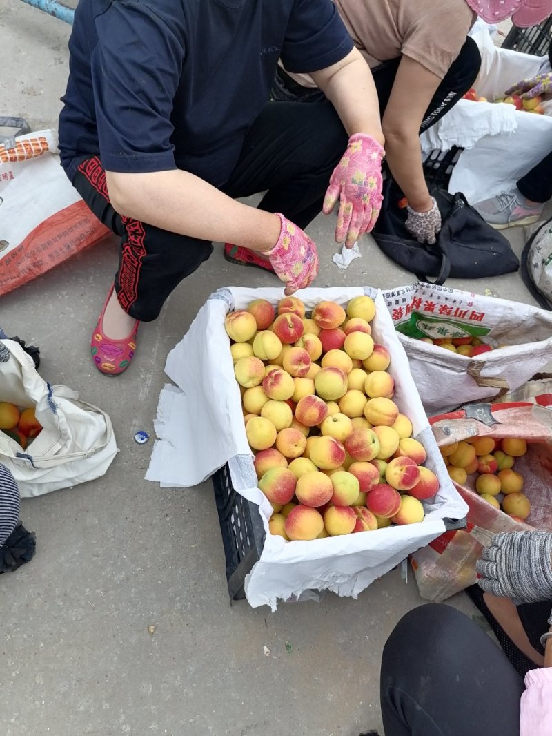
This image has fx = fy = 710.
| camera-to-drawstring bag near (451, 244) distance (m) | 1.82 |
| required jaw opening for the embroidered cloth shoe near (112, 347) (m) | 0.09 |
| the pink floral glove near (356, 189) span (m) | 0.21 |
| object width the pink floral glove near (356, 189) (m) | 0.09 |
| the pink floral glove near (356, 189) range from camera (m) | 1.27 |
